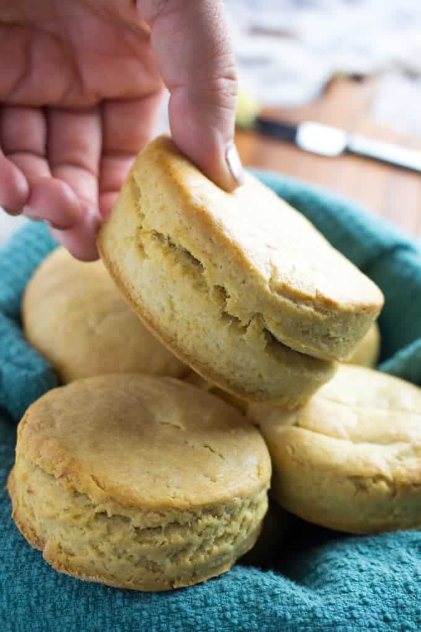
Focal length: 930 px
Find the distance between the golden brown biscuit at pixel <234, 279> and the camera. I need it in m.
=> 0.209 m.
